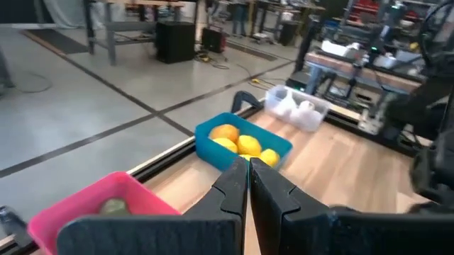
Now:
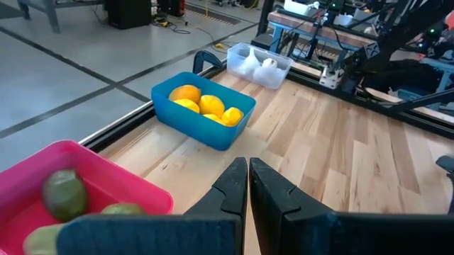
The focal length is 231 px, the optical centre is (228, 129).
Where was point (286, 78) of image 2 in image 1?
[324, 120]
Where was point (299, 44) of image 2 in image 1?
[336, 82]
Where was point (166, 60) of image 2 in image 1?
[205, 93]
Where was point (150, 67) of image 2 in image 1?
[190, 99]
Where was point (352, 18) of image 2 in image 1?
[394, 59]
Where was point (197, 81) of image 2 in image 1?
[236, 121]
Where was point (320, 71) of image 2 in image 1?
[360, 114]
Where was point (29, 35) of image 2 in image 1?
[92, 67]
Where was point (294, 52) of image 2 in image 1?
[332, 90]
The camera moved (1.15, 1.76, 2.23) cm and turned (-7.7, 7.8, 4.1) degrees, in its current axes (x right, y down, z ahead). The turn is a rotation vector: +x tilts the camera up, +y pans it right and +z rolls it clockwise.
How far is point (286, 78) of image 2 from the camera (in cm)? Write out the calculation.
In image 1: (324, 120)
Lens distortion: small
Without the rotation = (324, 120) rotated by (7.7, -7.8, -4.1) degrees = (288, 84)
Disparity in y = 84 - 78 = 6 px, too small to triangulate
Depth by eye ≈ 75.5 cm
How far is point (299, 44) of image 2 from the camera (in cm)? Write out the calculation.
In image 1: (336, 82)
Lens distortion: small
Without the rotation = (336, 82) rotated by (7.7, -7.8, -4.1) degrees = (298, 45)
Disparity in x = 298 - 299 = -1 px, too small to triangulate
Depth by eye ≈ 292.0 cm
